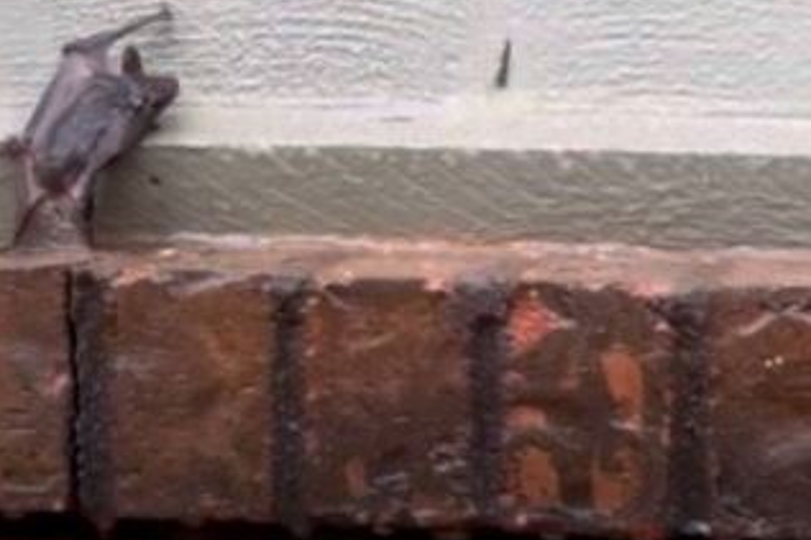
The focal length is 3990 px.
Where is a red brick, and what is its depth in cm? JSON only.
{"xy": [177, 392], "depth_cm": 142.1}
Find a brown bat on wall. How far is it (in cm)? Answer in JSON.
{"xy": [83, 134], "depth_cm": 152.4}
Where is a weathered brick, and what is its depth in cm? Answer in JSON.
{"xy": [587, 408], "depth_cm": 139.4}
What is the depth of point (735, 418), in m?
1.386
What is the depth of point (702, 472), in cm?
139.0
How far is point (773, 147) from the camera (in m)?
1.504
